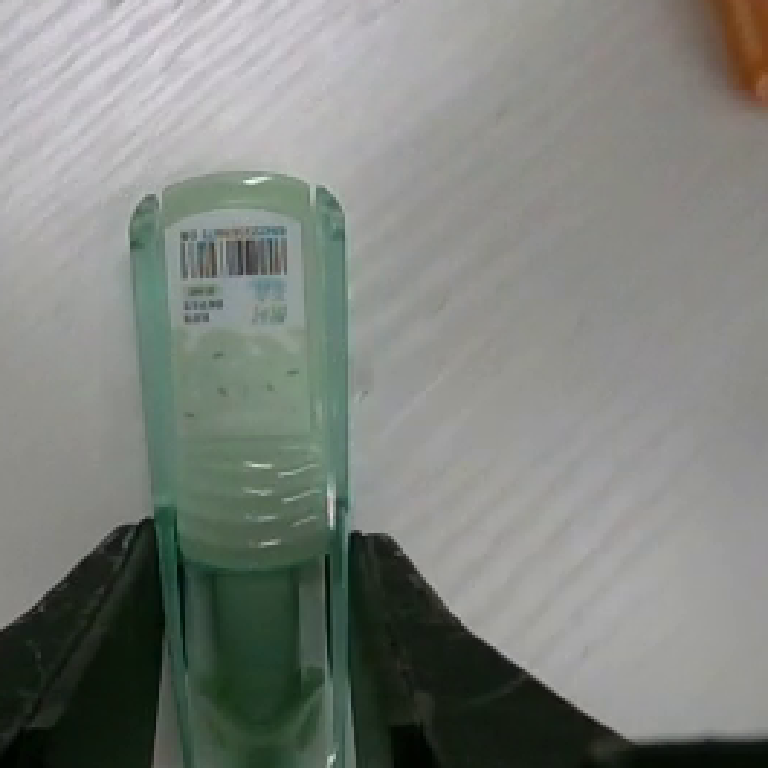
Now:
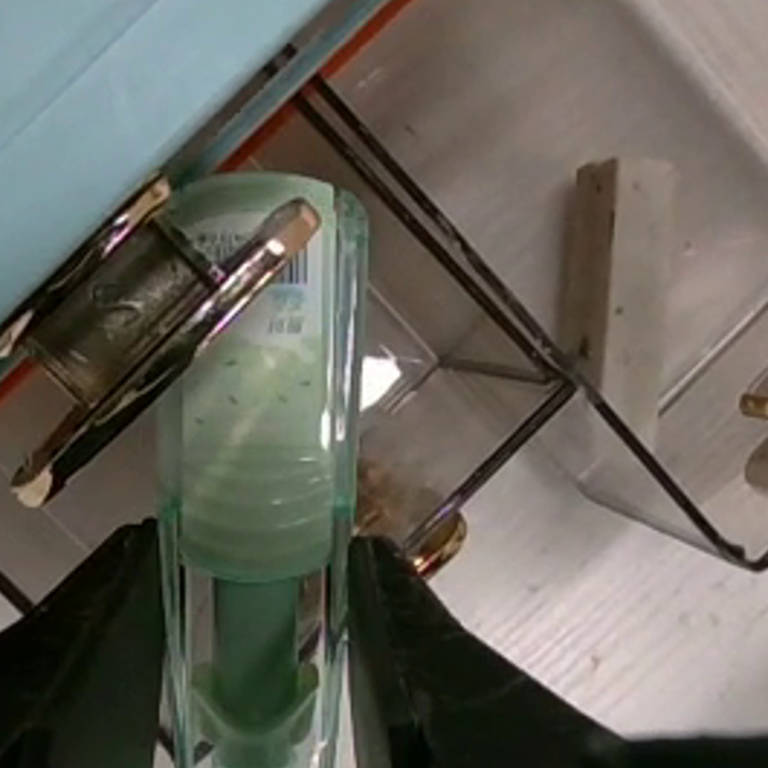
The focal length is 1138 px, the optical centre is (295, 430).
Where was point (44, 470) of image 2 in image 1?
moved
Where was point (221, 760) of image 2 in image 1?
moved
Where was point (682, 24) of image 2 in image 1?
out of view
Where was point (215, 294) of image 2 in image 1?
moved
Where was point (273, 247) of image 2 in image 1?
moved
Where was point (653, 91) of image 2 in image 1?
out of view
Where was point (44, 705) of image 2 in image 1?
on the gripper
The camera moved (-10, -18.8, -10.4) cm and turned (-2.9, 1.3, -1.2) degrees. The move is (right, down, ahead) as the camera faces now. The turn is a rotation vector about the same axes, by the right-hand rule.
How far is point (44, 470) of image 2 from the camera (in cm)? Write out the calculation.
In image 1: it moved, so can't triangulate
Depth by eye ≈ 10.8 cm
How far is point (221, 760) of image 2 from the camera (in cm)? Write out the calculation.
In image 1: it moved, so can't triangulate
Depth by eye ≈ 14.6 cm
